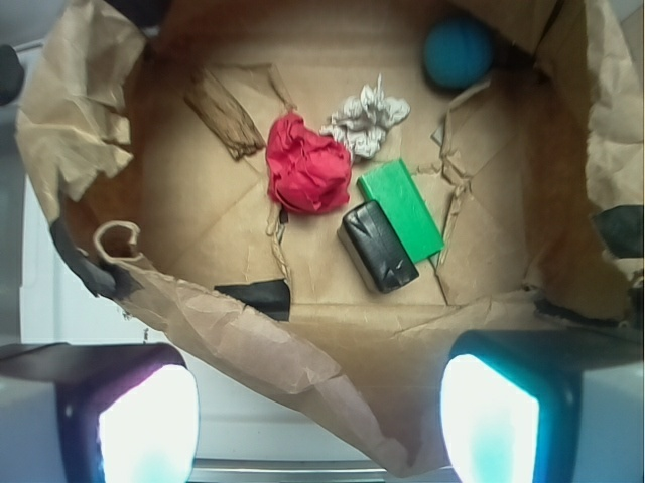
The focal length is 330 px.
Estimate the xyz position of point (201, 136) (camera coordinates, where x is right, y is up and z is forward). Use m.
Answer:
(-0.065, 0.068, 0.203)

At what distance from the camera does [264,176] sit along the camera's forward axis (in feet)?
0.66

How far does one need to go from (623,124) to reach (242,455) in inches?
9.91

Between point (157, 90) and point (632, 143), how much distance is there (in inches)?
9.55

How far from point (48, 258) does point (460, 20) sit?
285 millimetres

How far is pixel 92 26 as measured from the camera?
0.12 meters

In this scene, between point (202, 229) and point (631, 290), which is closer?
point (631, 290)

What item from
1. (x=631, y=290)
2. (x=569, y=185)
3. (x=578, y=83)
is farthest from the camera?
(x=569, y=185)

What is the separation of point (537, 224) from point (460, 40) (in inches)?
4.68

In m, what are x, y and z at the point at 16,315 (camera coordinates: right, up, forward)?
(-0.190, -0.045, 0.202)

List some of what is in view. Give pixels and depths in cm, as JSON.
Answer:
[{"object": "red paper", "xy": [307, 166], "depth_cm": 15.7}]

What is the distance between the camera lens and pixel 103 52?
12.1cm

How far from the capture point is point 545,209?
19.7 cm

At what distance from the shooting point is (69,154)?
115mm

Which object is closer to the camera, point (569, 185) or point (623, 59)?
point (623, 59)

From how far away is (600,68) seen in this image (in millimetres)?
110

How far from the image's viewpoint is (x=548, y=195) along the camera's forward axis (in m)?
0.20

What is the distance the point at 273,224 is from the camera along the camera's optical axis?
0.20 meters
